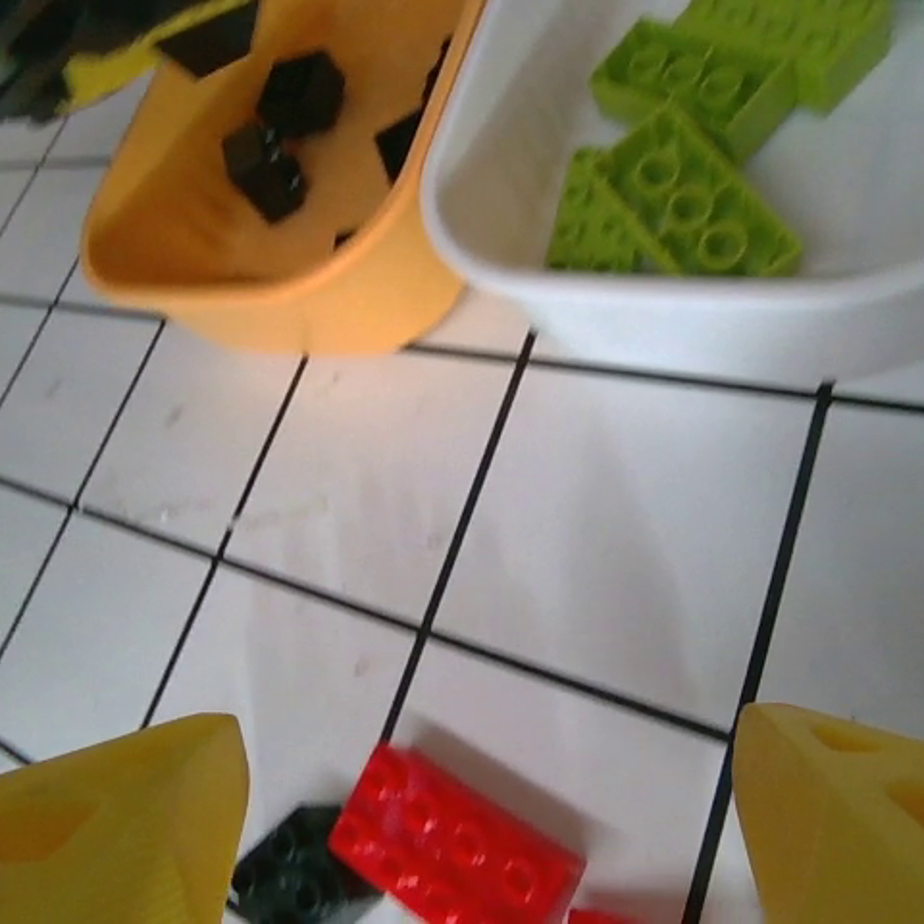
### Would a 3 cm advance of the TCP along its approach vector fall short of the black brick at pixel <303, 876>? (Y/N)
Y

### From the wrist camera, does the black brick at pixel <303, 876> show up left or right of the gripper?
For the black brick at pixel <303, 876>, it's left.

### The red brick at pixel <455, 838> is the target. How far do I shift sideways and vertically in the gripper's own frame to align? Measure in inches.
It's 0.2 in to the left and 3.9 in down in the gripper's frame.

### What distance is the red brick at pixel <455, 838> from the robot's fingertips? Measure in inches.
About 4.7 in straight-line.

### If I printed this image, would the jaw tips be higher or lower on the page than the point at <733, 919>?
In the image, the jaw tips appear higher than the point at <733, 919>.

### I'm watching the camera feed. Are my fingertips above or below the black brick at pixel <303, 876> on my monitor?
In the image, the fingertips are above the black brick at pixel <303, 876>.

